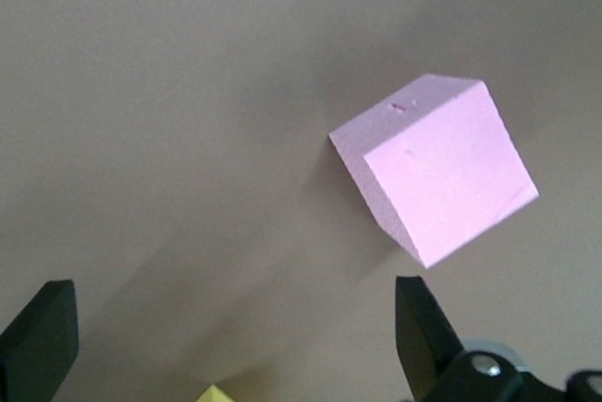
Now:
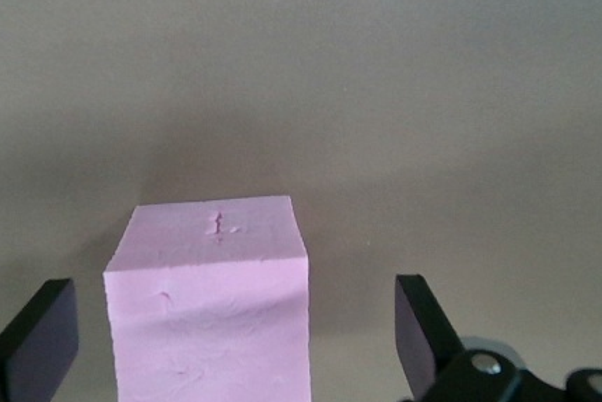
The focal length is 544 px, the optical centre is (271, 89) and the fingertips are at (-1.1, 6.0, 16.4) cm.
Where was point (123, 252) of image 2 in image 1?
[359, 147]
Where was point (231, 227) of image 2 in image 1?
[411, 102]
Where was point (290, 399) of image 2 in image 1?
[516, 182]
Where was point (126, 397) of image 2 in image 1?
[415, 231]
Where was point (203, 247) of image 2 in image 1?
[408, 116]
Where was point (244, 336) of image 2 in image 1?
[469, 154]
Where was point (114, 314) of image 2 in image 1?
[382, 181]
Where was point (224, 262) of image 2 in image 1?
[433, 112]
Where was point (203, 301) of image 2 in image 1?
[433, 145]
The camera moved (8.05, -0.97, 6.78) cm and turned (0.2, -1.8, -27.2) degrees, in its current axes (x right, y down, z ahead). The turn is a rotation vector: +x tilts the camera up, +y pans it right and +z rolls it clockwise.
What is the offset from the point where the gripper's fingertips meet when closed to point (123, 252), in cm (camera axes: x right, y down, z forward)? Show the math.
In image 1: (359, 147)
Lens distortion: small
With the camera's turn undone = (359, 147) rotated by (-0.2, 1.8, 27.2) degrees = (339, 187)
Shift in x = 339 - 123 = 216 px
Pixels from centre = 339 - 271 = 68 px
Depth = (focal length * move right - pixels from centre * move ahead) / shift = (544 * 8.05 - 68 * 6.78) / 216 = (4379.2 - 461.04) / 216 = 3918.16 / 216 = 18.1 cm
Right of the camera = (x - centre x) * depth / focal length = (123 - 271) * 18.1 / 544 = -4.9 cm
Down from the camera = (y - centre y) * depth / focal length = (252 - 89) * 18.1 / 544 = 5.4 cm
From the fingertips = (right, down, depth) - fingertips = (-4.9, 5.4, 18.1) - (-1.1, 6.0, 16.4) = (-3.8, -0.6, 1.7) cm
Is that point where the fingertips would close? no
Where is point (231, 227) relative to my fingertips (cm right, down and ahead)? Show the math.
In image 1: (411, 102)
Lens distortion: small
With the camera's turn undone = (411, 102) rotated by (-0.2, 1.8, 27.2) degrees = (407, 171)
Shift in x = 407 - 231 = 176 px
Pixels from centre = 407 - 271 = 136 px
Depth = (focal length * move right - pixels from centre * move ahead) / shift = (544 * 8.05 - 136 * 6.78) / 176 = (4379.2 - 922.08) / 176 = 3457.12 / 176 = 19.6 cm
Right of the camera = (x - centre x) * depth / focal length = (231 - 271) * 19.6 / 544 = -1.4 cm
Down from the camera = (y - centre y) * depth / focal length = (227 - 89) * 19.6 / 544 = 5.0 cm
From the fingertips = (right, down, depth) - fingertips = (-1.4, 5.0, 19.6) - (-1.1, 6.0, 16.4) = (-0.3, -1.0, 3.2) cm
Is that point where the fingertips would close? no
